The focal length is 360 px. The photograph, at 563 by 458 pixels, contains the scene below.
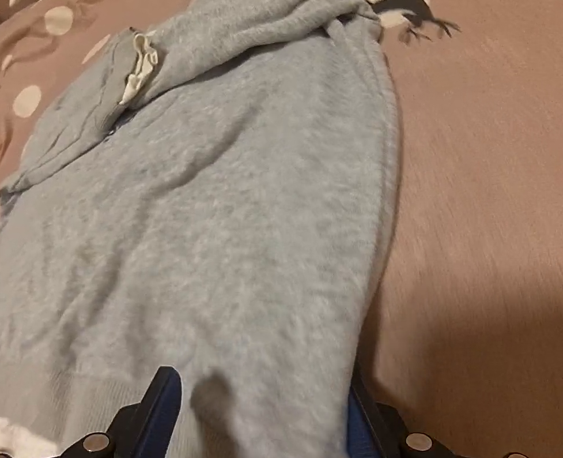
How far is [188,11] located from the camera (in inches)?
11.32

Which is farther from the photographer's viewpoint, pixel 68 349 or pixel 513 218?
pixel 68 349

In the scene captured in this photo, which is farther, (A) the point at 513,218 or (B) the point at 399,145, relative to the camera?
(B) the point at 399,145

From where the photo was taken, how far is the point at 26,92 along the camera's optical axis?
0.528 metres

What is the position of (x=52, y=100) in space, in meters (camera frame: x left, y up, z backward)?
(0.371, 0.231, -0.478)

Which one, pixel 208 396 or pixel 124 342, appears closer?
pixel 208 396

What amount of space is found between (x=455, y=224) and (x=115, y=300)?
16.0 centimetres

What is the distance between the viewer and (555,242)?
96 millimetres

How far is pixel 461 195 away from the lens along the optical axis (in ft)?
0.392

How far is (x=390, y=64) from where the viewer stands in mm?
166

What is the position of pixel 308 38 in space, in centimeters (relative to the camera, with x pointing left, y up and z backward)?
(-1.7, 11.0, -18.5)

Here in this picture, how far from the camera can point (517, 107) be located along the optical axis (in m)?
0.123

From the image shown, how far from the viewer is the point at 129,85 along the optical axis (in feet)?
0.830

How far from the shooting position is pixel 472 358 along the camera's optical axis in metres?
0.094

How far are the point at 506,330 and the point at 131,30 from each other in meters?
0.472

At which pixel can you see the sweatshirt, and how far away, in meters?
(201, 199), 0.175 meters

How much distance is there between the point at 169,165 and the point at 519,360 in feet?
0.630

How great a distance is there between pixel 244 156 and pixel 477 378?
0.139 metres
